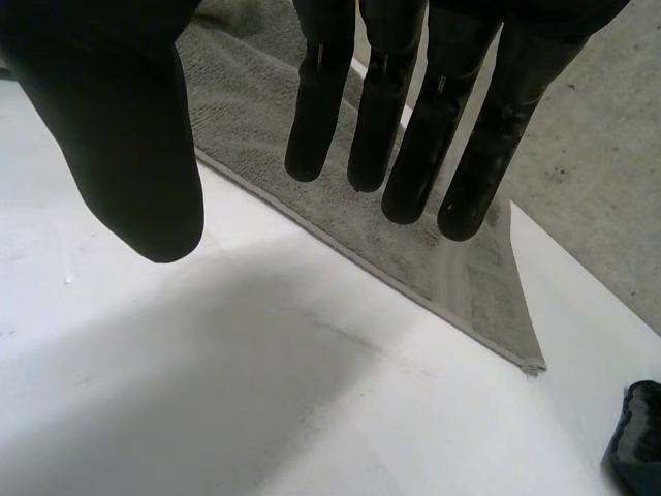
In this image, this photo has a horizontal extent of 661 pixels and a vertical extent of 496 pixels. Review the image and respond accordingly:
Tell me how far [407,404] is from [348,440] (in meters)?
0.047

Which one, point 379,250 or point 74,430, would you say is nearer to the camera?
point 74,430

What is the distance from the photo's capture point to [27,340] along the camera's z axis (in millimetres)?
142

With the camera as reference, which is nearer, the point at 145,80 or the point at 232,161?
the point at 145,80

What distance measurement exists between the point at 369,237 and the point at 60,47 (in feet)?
0.860

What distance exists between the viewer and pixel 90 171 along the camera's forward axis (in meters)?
0.072

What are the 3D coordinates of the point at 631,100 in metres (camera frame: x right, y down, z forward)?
(0.398, -0.188, 0.527)

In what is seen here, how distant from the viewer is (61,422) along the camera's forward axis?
0.131 meters

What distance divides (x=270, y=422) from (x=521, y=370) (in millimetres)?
210

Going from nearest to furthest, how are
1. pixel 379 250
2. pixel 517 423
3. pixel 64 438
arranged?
pixel 64 438 → pixel 517 423 → pixel 379 250

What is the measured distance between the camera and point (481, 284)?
356 millimetres

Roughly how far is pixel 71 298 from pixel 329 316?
0.415ft

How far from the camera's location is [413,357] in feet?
0.801

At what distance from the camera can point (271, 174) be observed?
298mm

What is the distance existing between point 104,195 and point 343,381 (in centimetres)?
15.8

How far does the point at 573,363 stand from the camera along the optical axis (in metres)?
0.347

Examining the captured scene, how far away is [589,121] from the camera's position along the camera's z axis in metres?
0.559

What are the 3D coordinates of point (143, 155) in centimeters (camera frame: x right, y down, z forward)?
(-3.3, -1.6, 7.2)

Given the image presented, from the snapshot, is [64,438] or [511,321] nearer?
[64,438]

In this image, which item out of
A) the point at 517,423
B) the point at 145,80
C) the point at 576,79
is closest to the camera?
the point at 145,80

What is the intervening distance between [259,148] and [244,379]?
190mm

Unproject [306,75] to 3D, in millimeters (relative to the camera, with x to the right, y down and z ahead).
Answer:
(-7, -58, 140)

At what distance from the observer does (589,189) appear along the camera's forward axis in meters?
0.574
